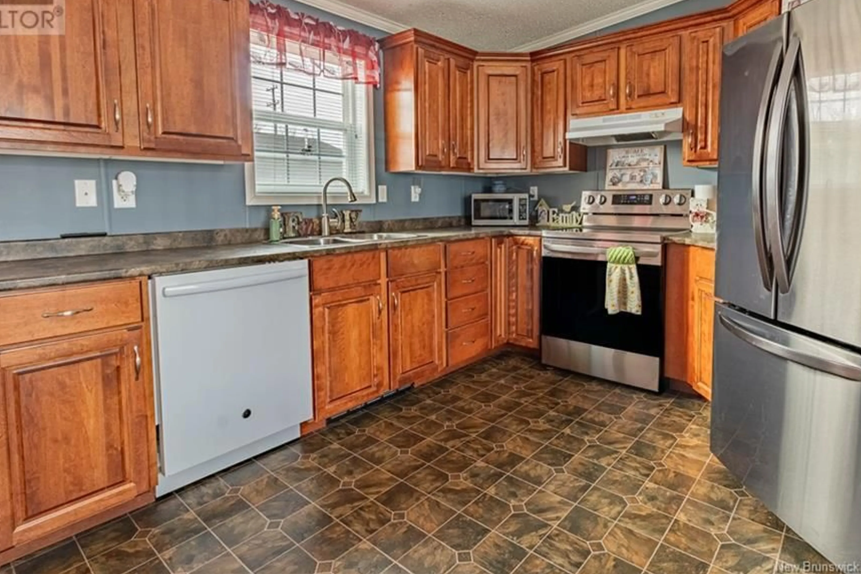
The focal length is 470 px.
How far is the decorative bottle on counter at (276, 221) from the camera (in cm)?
268.8
